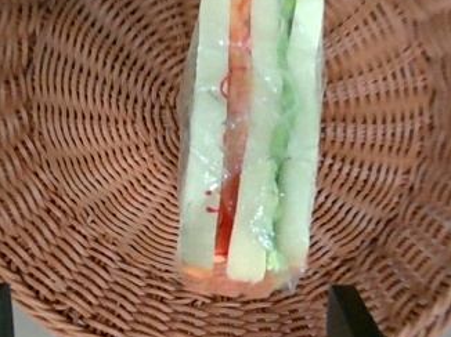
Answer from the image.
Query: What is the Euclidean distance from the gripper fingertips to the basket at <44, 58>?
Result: ~17.7 centimetres.
